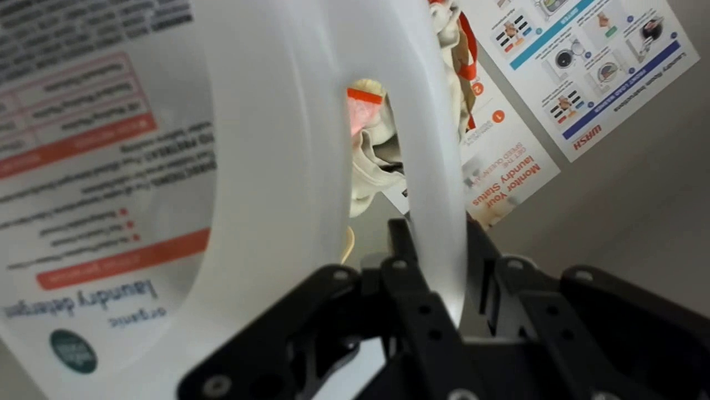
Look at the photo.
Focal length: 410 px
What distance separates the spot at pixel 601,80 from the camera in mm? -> 1048 mm
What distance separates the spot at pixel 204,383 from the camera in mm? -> 81 mm
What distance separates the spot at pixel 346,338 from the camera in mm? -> 121 mm
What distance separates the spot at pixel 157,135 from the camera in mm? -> 153 mm
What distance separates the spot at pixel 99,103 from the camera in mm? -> 150 mm
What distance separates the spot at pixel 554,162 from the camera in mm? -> 1118 mm
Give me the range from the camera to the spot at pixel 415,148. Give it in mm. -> 156 mm
